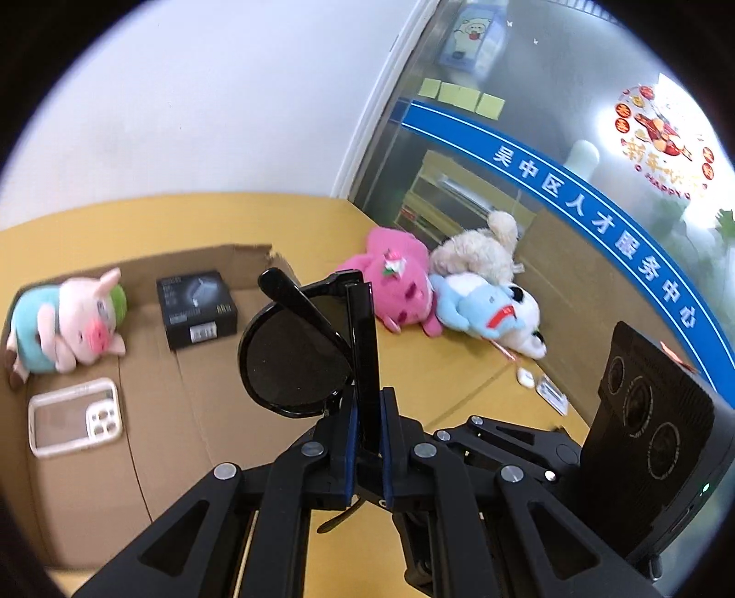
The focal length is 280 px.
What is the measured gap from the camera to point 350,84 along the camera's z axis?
2.099 feet

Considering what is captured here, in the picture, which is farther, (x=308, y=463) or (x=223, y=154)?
(x=223, y=154)

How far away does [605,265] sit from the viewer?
47.2cm

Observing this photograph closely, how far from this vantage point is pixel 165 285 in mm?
309

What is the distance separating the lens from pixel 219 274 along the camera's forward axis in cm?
37.0

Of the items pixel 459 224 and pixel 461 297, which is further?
pixel 459 224

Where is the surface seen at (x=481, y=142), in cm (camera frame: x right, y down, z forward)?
(31.3, -48.8, 63.1)

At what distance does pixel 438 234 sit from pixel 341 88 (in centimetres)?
55.5

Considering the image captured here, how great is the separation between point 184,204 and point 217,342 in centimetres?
47.4

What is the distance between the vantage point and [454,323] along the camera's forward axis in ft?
1.685

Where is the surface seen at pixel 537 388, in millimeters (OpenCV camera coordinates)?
(384, 160, 549)

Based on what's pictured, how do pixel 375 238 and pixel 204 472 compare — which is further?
pixel 375 238

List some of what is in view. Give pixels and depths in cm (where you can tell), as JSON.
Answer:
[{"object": "beige plush", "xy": [483, 249], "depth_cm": 53.0}, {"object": "pink pig plush", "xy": [74, 327]}, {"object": "small black carton", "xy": [195, 308], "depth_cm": 30.7}, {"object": "shallow cardboard box", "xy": [152, 442], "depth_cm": 21.2}, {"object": "blue-and-white plush", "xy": [492, 313], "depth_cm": 48.7}, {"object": "clear phone case", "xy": [76, 416]}]

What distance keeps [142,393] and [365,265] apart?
1.425 feet

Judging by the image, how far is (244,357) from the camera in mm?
125

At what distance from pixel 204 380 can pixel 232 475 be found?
0.928ft

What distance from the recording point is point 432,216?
0.823 meters

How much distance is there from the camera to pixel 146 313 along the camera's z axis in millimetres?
317
